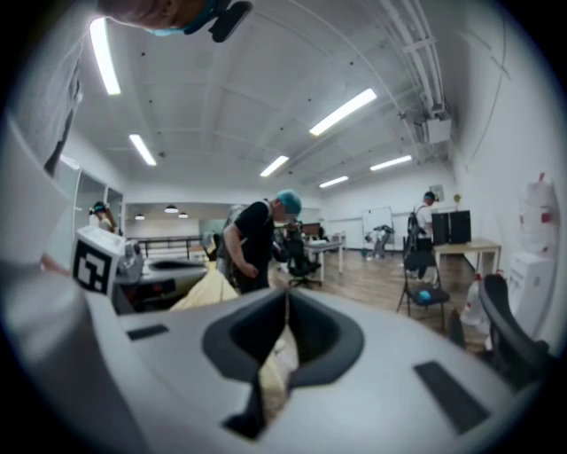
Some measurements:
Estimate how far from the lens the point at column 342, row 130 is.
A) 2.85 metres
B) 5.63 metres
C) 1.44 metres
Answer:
A
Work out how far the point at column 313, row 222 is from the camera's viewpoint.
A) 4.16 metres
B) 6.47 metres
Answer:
B
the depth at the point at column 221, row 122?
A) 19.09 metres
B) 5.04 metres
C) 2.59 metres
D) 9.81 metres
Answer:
C
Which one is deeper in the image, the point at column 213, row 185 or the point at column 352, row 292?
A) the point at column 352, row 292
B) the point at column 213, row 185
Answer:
B
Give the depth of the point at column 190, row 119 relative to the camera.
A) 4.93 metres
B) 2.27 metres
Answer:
B
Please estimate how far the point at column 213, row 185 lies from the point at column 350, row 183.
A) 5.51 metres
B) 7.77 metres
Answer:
A
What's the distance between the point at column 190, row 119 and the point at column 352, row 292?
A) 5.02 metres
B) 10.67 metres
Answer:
A
